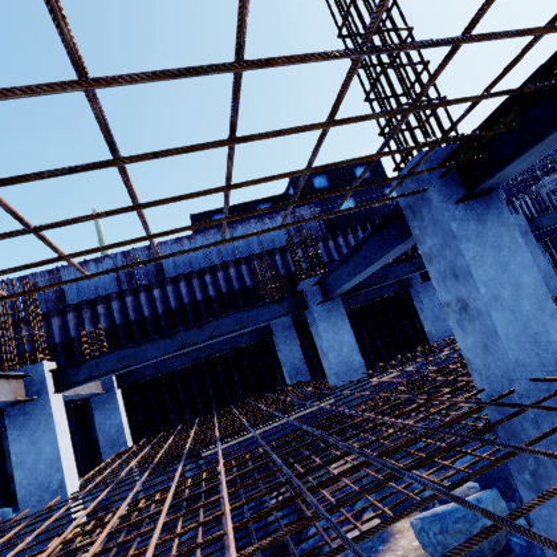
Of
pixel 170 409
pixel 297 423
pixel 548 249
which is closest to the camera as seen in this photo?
pixel 297 423

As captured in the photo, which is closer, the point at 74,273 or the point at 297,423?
the point at 297,423

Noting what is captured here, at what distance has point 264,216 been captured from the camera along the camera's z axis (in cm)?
2131

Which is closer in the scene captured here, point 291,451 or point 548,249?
point 291,451

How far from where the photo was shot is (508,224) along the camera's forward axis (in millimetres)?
3350

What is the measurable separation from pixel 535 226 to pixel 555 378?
8.30 m

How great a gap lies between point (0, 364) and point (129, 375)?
6675 mm

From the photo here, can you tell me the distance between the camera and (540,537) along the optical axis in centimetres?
131

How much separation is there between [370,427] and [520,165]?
2.49m

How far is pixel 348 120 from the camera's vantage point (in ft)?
6.04

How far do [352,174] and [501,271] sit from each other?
23.3m

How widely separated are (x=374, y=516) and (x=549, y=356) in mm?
1802

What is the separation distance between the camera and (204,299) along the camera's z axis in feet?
58.1

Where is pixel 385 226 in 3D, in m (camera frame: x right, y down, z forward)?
(1.29, -0.64, 4.92)

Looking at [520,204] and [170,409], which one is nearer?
[170,409]

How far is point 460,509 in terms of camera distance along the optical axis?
551 centimetres

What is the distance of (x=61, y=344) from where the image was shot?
16.6 meters

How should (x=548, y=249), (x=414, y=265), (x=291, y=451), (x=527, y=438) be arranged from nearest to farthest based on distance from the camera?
1. (x=527, y=438)
2. (x=291, y=451)
3. (x=414, y=265)
4. (x=548, y=249)

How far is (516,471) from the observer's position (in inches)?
136

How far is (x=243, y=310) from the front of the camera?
8217 mm

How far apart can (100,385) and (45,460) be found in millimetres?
5023

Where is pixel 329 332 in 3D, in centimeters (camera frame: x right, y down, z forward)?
(100, 97, 807)

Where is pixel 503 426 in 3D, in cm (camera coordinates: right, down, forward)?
(186, 120, 343)
